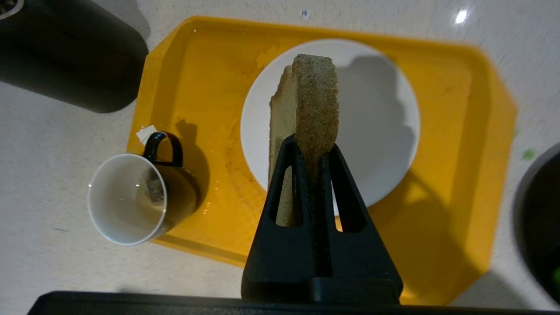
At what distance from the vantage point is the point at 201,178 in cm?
37.2

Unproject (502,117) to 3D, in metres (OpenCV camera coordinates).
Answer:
(0.234, -0.044, 0.293)

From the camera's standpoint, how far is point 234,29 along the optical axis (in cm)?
36.6

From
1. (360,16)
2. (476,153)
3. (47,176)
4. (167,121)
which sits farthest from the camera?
(47,176)

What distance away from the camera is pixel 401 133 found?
318 mm

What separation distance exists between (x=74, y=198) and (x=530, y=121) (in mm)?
603

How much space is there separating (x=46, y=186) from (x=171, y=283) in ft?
0.80

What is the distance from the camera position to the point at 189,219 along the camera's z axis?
0.37 m

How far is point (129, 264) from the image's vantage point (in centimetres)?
38.5

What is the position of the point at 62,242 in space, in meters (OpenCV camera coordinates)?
(-0.322, 0.123, 0.405)

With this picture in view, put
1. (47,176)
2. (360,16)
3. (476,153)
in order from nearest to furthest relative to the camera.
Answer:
(476,153)
(360,16)
(47,176)

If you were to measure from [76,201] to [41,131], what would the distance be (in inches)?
4.88

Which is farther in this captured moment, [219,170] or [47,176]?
[47,176]

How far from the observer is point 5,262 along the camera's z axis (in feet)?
1.37

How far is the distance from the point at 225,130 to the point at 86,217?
0.24 meters

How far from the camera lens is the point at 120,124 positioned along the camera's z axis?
1.313 feet

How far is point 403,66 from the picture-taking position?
13.26 inches

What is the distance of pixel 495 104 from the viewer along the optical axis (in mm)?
295

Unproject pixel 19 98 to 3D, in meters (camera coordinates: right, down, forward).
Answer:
(-0.408, -0.094, 0.430)

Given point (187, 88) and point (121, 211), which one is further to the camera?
point (187, 88)

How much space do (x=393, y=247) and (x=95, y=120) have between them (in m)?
0.45

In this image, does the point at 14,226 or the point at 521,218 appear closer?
the point at 521,218

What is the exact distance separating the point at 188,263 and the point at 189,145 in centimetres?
15.8
